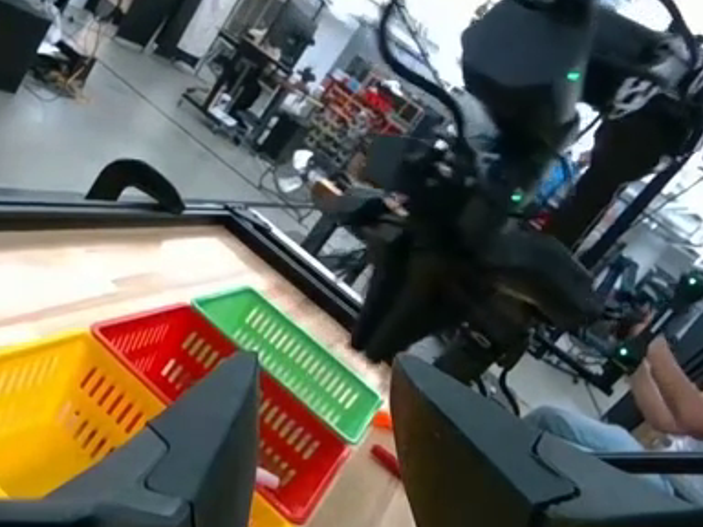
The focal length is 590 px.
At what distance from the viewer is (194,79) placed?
4523mm

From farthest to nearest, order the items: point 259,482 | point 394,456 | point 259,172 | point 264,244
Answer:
1. point 259,172
2. point 264,244
3. point 394,456
4. point 259,482

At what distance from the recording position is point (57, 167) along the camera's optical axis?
283.1cm

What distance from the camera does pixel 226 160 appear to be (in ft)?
15.173

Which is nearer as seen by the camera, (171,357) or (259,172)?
(171,357)

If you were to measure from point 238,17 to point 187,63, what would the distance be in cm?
52.4

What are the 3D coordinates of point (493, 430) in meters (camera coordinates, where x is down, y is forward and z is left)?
(0.021, 0.077, -0.018)

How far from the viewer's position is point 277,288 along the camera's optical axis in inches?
29.09

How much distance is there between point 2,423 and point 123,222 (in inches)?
13.72

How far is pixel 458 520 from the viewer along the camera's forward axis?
0.258 feet

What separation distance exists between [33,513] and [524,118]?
35.0 cm

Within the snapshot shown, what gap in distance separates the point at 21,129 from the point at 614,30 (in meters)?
3.239

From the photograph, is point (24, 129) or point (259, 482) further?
point (24, 129)

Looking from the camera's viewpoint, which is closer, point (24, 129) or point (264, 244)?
point (264, 244)

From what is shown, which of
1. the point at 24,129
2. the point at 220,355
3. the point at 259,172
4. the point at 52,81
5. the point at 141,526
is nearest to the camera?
the point at 141,526

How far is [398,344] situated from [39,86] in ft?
13.512

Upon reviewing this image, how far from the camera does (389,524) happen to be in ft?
1.472

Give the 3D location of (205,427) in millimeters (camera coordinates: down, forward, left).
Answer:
(20, 72, 18)

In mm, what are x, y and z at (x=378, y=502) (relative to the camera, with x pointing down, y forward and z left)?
(188, 465, -20)

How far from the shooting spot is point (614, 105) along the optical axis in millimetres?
387

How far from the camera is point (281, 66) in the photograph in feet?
14.451

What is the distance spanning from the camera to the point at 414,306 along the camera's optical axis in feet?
1.224

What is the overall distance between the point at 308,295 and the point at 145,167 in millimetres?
270
